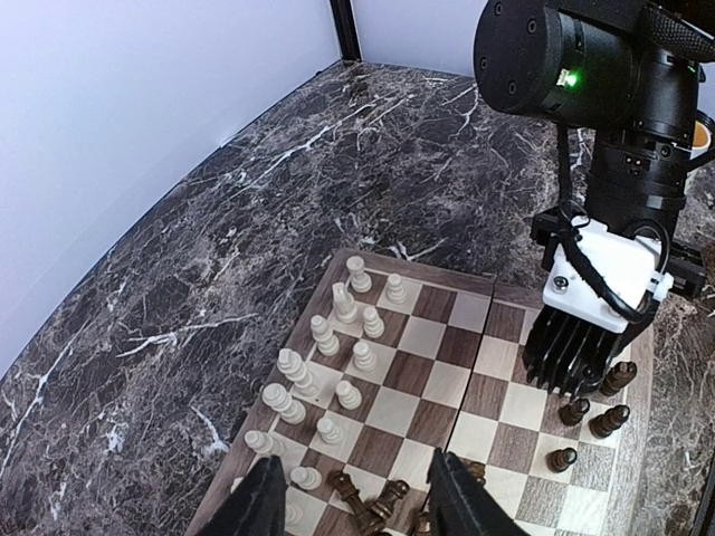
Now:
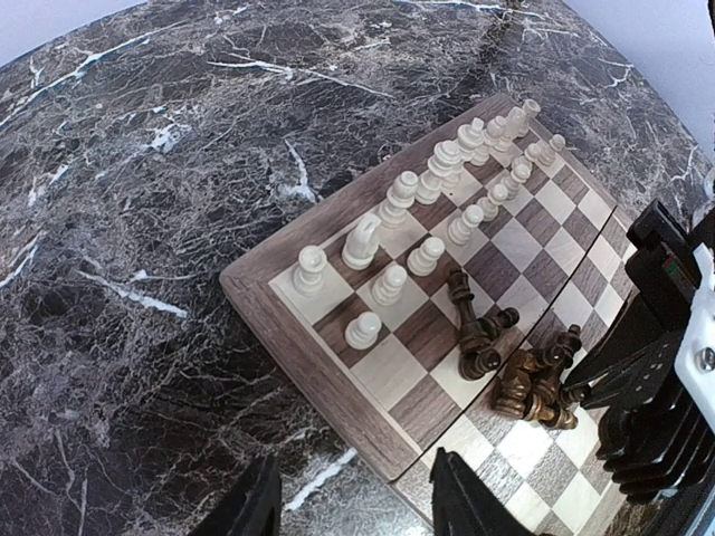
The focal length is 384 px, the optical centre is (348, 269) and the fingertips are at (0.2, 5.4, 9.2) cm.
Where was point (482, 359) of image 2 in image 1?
out of view
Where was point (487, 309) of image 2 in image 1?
[381, 489]
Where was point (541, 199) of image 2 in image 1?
[405, 346]
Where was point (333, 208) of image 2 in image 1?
[233, 461]
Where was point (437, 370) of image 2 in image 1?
out of view
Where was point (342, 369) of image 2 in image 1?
out of view
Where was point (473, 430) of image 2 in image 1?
out of view
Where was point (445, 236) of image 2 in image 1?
[322, 444]
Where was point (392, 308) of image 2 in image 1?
[301, 523]
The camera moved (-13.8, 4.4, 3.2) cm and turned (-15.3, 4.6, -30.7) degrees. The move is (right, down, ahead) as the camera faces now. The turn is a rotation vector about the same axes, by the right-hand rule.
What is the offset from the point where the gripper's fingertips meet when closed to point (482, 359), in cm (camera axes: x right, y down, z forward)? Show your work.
Match in image 1: out of view, so can't triangulate
Depth ≈ 17.8 cm
Right of the camera ≈ 6.6 cm
Down from the camera ≈ 4.4 cm
From the fingertips = (right, down, depth) - fingertips = (6.6, 4.4, 17.8) - (0.2, 5.4, 9.2) = (6.4, -1.0, 8.6) cm
Between the fingers? no
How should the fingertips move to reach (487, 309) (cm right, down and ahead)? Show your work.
Match in image 1: (381, 489)
Lens distortion: too large to triangulate
Depth ≈ 21.6 cm
Right of the camera ≈ 8.2 cm
Down from the camera ≈ 2.4 cm
From the fingertips = (right, down, depth) - fingertips = (8.2, 2.4, 21.6) - (0.2, 5.4, 9.2) = (8.0, -3.0, 12.4) cm
Between the fingers? no
